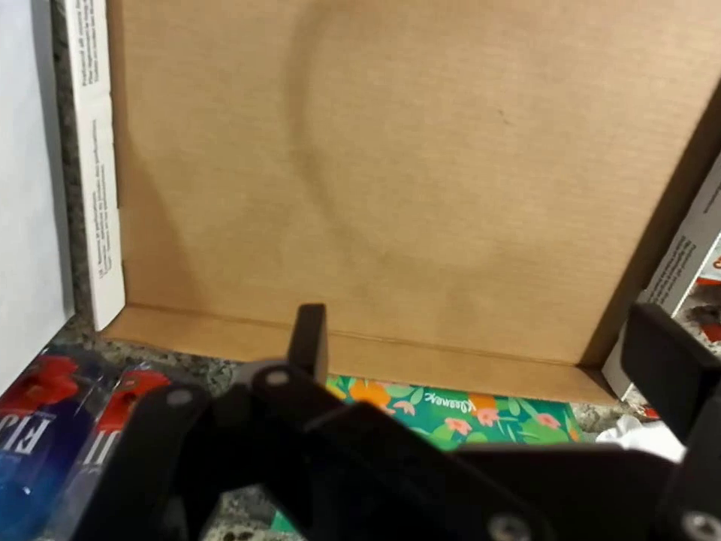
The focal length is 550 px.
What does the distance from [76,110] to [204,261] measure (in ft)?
0.42

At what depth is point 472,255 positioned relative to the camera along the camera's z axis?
39.9cm

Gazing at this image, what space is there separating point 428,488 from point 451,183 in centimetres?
31.0

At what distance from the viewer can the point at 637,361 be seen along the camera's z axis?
15.1cm

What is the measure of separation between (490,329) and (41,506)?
0.33m

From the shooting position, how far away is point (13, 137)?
1.061 ft

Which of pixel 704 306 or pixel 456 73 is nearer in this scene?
pixel 456 73

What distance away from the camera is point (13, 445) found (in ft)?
1.20

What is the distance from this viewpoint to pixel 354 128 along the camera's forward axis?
1.157 ft

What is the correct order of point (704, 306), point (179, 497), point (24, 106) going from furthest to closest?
point (704, 306) → point (24, 106) → point (179, 497)

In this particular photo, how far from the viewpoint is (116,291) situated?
40.5cm

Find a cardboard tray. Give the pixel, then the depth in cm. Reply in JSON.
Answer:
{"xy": [463, 166], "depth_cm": 36.4}

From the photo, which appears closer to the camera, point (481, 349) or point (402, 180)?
point (402, 180)

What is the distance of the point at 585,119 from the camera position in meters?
0.35

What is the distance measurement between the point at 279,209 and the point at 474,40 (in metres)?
0.17

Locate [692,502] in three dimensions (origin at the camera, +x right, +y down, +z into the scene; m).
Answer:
(0.044, 0.031, 0.073)

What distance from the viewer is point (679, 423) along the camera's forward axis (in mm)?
131

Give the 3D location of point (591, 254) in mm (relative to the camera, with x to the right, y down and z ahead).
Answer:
(169, -12, 397)
